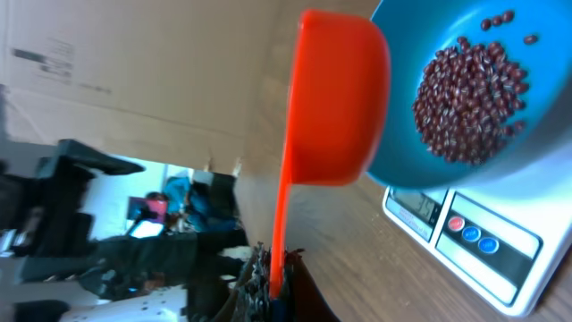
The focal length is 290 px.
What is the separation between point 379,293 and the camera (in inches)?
12.73

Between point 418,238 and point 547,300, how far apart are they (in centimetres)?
9.6

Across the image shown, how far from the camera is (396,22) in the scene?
0.240 m

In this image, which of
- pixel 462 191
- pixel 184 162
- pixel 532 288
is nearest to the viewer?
pixel 532 288

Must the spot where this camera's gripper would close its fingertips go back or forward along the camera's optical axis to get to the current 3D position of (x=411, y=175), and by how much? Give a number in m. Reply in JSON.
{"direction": "forward", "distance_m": 0.119}

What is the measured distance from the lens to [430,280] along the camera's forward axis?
0.876 ft

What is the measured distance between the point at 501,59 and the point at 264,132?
66.8 centimetres

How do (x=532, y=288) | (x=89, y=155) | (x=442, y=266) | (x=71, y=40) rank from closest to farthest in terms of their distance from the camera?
(x=532, y=288) → (x=442, y=266) → (x=89, y=155) → (x=71, y=40)

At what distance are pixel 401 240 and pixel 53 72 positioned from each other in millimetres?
960

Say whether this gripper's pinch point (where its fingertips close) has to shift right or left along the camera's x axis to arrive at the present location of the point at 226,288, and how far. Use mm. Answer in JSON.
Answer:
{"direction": "left", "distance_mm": 101}

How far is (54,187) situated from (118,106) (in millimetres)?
666

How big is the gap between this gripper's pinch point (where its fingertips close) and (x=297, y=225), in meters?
0.455

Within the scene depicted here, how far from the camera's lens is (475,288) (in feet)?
0.705

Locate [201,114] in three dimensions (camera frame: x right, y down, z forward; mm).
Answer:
(-270, -147, 955)

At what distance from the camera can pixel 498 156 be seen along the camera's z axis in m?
0.131

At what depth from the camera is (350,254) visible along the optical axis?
0.381 metres

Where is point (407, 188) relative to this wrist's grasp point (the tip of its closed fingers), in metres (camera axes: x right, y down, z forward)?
(0.078, -0.017, 0.088)

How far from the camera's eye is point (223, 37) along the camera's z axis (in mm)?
873

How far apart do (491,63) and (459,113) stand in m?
0.038

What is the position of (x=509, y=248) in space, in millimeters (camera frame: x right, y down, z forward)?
(153, 60, 194)

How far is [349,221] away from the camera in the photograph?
39.5 cm

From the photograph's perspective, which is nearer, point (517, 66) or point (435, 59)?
point (517, 66)

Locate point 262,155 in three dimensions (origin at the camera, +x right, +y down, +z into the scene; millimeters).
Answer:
(-60, -13, 812)

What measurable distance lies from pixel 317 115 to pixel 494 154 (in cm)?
15.8

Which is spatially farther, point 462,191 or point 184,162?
point 184,162

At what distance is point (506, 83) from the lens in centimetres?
18.8
